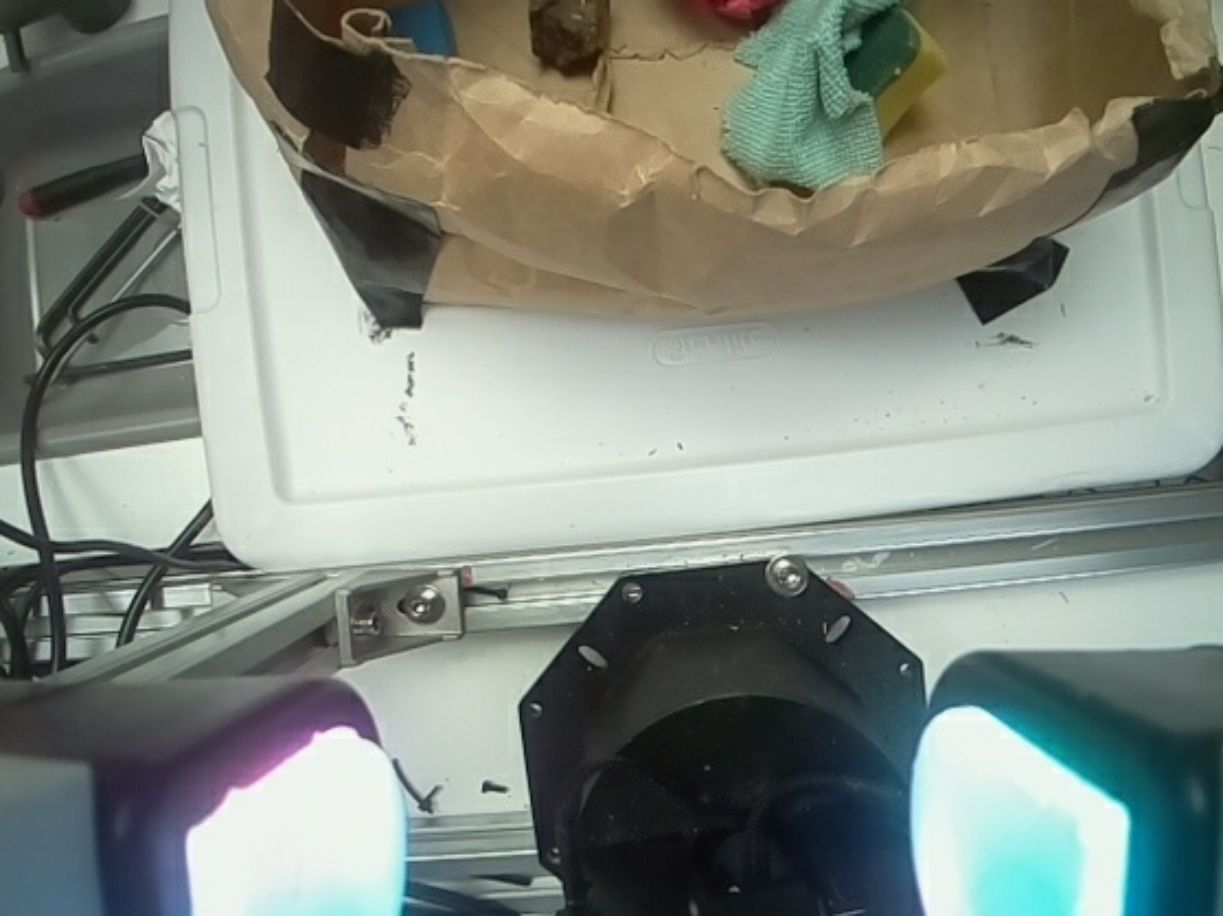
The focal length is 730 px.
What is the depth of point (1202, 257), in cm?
28.3
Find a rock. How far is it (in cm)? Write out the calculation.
Position in the image: (566, 3)
Opposite edges: (529, 14), (608, 14)
Size in the image = 608 − 529 = 79 px
Actual size ≈ 2.8 cm
Depth = focal length × actual size ÷ size in the image = 730 × 2.8 ÷ 79 = 25.9 cm
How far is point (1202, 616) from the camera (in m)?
0.296
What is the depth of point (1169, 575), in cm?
29.7
